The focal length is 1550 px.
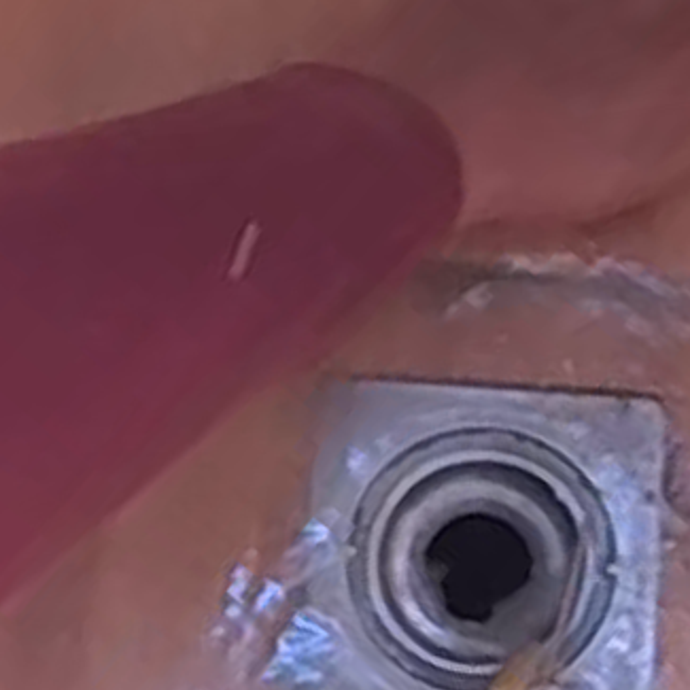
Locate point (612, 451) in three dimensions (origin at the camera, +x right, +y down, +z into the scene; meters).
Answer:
(0.075, 0.030, 0.431)

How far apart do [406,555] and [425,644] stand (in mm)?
28

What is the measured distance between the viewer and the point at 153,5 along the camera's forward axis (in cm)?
47.2

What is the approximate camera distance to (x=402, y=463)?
43.5cm

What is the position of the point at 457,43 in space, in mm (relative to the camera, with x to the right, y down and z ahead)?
(29, -76, 400)

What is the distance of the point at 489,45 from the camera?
0.40 meters

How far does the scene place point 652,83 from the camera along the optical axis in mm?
416

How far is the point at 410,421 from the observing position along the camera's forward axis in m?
0.44

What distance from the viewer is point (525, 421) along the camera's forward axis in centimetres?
43.6

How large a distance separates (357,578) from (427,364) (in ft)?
0.21

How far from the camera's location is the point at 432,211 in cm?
36.3

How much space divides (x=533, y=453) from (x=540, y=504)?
1.5cm

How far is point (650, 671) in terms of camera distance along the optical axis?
0.41m

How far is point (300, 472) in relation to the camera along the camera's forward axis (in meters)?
0.44

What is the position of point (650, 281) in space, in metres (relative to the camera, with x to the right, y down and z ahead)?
(0.088, -0.018, 0.444)
